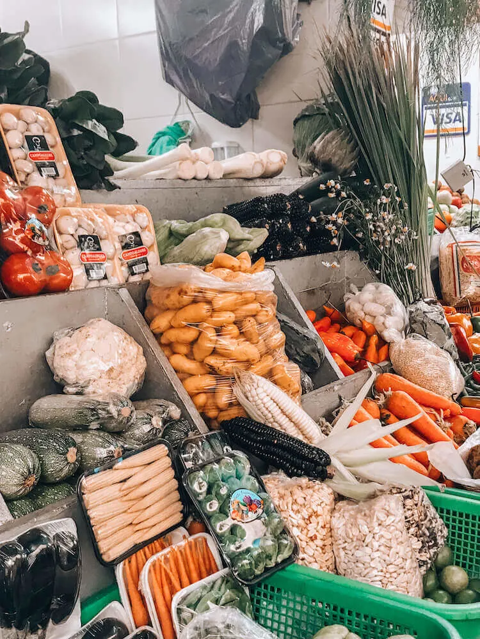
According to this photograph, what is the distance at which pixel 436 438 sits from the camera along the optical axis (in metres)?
2.67

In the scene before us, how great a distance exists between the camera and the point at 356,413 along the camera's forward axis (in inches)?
105

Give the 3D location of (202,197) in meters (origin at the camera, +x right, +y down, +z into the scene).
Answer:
(-0.21, -0.67, 3.38)

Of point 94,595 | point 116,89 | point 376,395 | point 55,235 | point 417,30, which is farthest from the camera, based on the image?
point 116,89

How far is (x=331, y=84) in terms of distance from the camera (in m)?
4.06

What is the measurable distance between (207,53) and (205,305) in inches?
118

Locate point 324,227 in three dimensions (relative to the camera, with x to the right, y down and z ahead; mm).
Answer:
(499, -544, 3607)

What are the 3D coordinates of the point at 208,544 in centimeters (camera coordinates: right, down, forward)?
(-8, 58, 158)

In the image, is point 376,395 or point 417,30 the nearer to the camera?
point 376,395

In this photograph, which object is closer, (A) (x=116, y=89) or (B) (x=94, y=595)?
(B) (x=94, y=595)

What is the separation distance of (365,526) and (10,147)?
6.25 feet

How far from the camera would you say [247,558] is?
59.0 inches

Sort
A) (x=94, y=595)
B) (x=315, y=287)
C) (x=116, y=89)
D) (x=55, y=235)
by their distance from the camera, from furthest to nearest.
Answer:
1. (x=116, y=89)
2. (x=315, y=287)
3. (x=55, y=235)
4. (x=94, y=595)

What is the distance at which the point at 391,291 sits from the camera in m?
3.55

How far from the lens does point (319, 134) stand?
4.42 metres

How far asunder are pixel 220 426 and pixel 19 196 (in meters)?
1.02

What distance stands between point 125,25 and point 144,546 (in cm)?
497

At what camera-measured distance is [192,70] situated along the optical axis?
15.3 feet

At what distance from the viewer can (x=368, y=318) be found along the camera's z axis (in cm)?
344

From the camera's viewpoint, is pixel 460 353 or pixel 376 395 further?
pixel 460 353

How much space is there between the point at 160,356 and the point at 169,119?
3706 millimetres

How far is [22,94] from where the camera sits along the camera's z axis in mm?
3498

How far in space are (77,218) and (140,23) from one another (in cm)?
367
